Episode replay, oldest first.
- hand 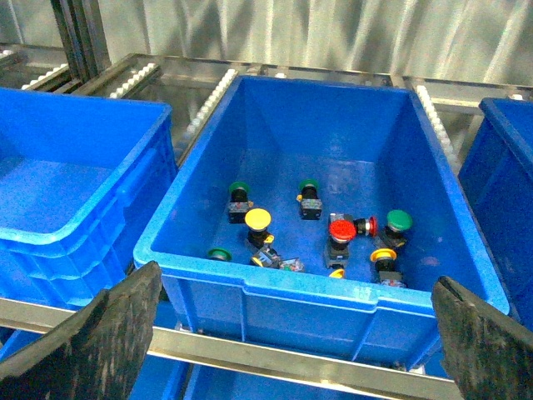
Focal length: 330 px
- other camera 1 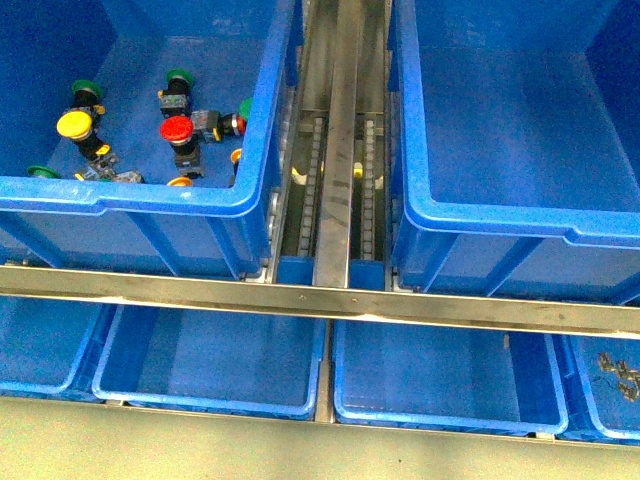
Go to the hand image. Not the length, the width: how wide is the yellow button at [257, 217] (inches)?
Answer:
The physical width of the yellow button at [257, 217] comes out to 1.6 inches.
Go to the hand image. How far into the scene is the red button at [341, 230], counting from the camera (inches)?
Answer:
The range from the camera to the red button at [341, 230] is 20.4 inches.
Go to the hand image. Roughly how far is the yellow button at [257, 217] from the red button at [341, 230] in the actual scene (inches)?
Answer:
The distance from the yellow button at [257, 217] to the red button at [341, 230] is 5.2 inches.
